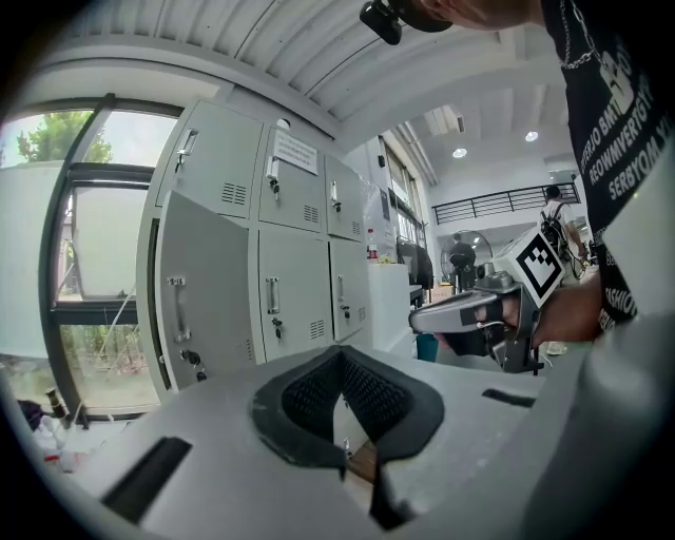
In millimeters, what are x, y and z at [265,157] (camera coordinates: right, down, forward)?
(-265, -402, 475)

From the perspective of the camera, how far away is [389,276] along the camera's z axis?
94.1 centimetres

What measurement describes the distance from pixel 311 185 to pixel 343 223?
0.23 metres

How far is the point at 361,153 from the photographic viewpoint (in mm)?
1925

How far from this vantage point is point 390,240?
218.5 cm

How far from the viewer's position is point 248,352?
38.2cm

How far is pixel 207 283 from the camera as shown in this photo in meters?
0.27

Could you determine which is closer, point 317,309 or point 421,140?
point 317,309

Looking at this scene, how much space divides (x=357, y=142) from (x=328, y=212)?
1465 millimetres

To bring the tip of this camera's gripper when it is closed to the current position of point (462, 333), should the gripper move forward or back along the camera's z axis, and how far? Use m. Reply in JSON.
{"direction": "forward", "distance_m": 0.057}

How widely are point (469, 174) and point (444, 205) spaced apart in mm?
1512

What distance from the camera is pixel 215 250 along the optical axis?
0.30m

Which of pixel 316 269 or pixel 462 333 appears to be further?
pixel 316 269

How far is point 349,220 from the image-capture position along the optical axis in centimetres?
79.2

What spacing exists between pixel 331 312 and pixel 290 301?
203 millimetres

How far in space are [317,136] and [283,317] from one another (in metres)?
1.72

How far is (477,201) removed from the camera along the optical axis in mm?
4265

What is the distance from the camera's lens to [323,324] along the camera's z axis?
60.7 centimetres

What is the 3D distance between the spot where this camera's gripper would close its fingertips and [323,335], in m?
0.54

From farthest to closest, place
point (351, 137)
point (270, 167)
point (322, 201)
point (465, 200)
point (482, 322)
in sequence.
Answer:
point (465, 200) → point (351, 137) → point (322, 201) → point (270, 167) → point (482, 322)

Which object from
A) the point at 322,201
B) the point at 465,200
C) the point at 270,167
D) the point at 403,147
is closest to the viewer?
the point at 270,167

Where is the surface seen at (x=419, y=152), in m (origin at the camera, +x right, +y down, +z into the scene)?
(2.581, -3.755, 4.126)

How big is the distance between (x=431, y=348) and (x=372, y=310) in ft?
3.05

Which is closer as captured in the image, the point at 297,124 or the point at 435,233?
the point at 297,124

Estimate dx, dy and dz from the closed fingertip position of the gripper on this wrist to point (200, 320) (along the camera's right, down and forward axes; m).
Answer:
(-0.273, 0.045, 0.133)

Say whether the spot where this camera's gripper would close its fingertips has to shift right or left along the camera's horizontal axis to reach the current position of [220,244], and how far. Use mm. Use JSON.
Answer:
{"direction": "left", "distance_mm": 279}

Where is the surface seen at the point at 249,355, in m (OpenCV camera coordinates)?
(-0.252, 0.246, 0.383)
